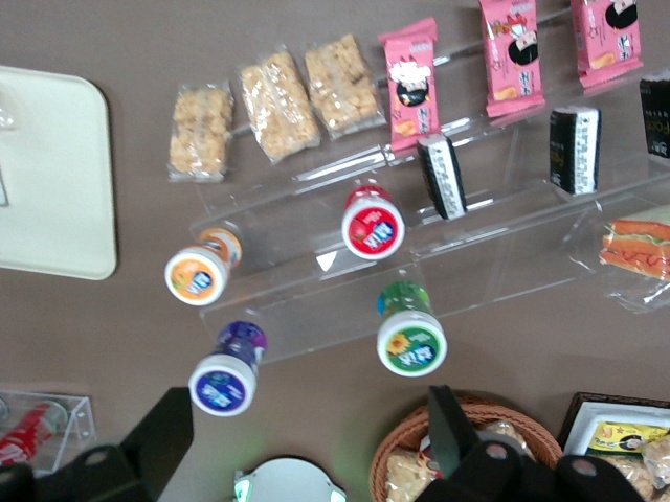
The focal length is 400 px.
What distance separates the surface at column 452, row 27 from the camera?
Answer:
44.9 cm.
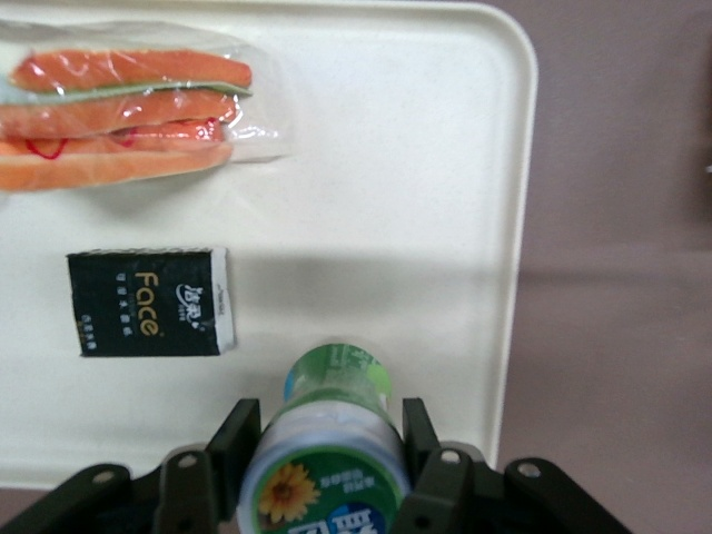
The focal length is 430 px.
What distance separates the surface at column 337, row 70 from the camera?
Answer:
21.4 cm.
